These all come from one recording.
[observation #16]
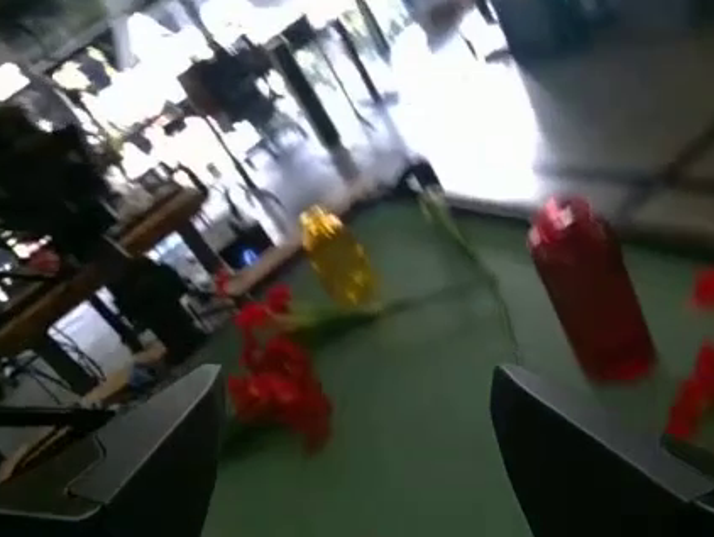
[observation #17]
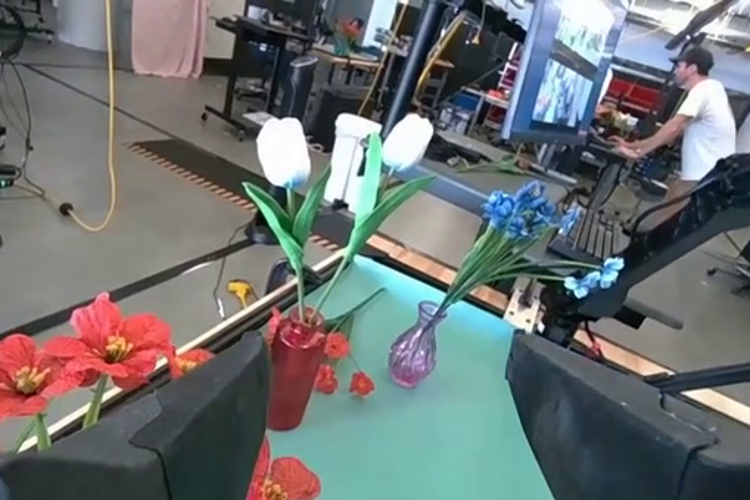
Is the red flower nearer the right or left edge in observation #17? left
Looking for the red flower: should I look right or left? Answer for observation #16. right
